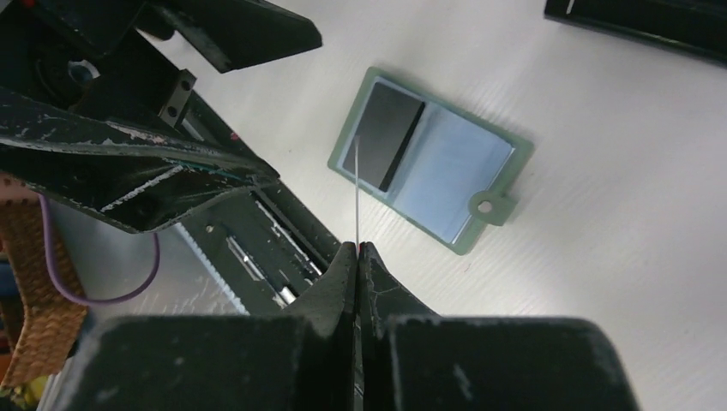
| 3D distance between the point at (519, 72) and the point at (99, 32) (cm) | 26.5 |
| camera range to the point at (273, 179) (cm) | 15.3 |
| the point at (416, 175) → the point at (291, 164) length (cm) | 14.7 |
| measured depth of the point at (99, 32) (cm) | 17.0 |
